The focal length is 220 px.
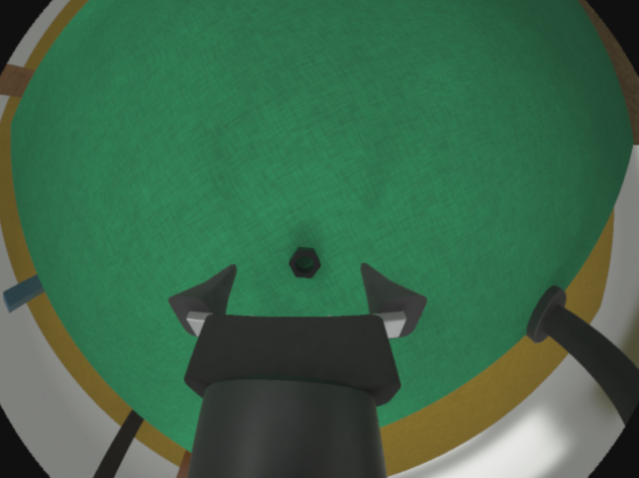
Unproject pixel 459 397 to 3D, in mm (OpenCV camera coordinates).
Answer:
(1433, 1619, 1546)

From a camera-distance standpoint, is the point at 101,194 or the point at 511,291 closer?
the point at 101,194

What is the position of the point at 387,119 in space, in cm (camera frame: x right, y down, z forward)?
(4.8, -8.6, 13.9)

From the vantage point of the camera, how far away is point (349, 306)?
0.17 m

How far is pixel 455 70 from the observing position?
0.421 ft

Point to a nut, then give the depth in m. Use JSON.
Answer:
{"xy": [301, 270], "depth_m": 0.155}

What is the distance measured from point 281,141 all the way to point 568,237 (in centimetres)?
39.3

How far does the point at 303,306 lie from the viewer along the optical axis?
0.17 metres

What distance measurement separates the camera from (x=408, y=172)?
0.488ft

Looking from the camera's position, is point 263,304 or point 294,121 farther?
point 263,304

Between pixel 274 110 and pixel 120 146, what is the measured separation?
0.469 feet

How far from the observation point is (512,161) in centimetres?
14.9

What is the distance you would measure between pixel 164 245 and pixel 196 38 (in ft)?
0.59

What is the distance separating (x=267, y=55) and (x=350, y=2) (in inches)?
3.66

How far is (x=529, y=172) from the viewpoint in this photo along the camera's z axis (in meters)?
0.15

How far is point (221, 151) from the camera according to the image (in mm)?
138

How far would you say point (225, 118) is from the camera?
0.13 metres
